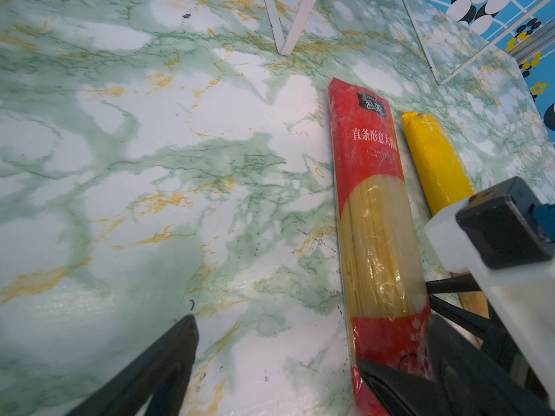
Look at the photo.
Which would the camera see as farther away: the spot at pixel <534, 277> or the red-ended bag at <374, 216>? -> The red-ended bag at <374, 216> is the farther one.
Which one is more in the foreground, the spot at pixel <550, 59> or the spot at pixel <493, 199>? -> The spot at pixel <493, 199>, it seems.
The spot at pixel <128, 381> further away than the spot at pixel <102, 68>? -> nope
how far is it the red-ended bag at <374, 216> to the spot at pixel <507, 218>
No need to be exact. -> Around 9 cm.
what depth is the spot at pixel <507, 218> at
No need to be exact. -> It's 9 cm away.
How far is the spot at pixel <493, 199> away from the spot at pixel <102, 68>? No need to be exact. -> Around 25 cm.
